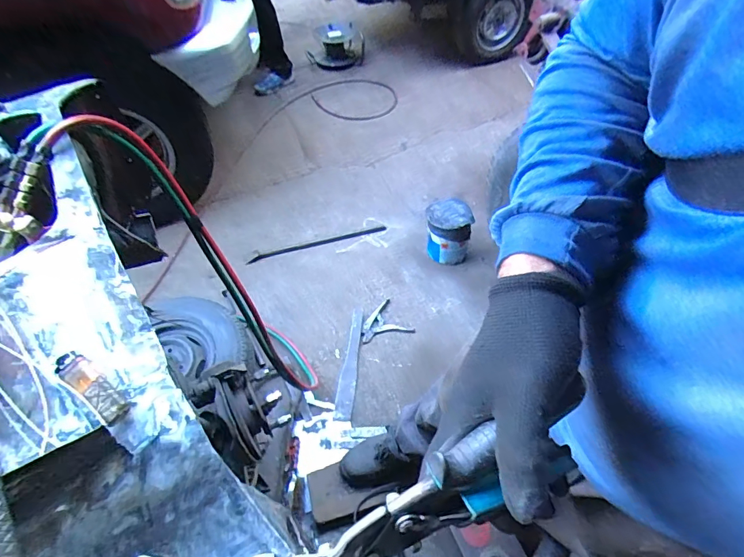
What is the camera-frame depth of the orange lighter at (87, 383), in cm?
36.8
